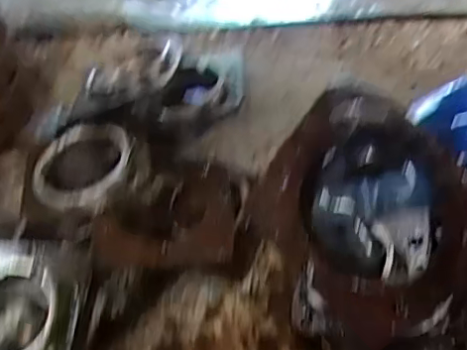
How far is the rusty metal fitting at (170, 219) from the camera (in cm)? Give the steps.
Endpoints: (35, 164), (234, 243)
Real size ≈ 25.3 cm
Apparent size = √((234 - 35)² + (243 - 164)²) = 214 px
Focal length ≈ 570 px
Distance from the camera = focal length · real size / apparent size = 570 · 25.3 / 214 = 67.4 cm
